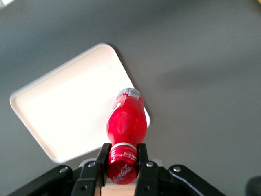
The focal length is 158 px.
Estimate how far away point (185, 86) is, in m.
0.414
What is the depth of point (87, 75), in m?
0.422
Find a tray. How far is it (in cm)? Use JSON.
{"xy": [65, 110], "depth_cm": 45.9}
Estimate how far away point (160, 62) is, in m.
0.400
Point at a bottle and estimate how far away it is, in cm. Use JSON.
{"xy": [126, 122], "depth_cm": 16.0}
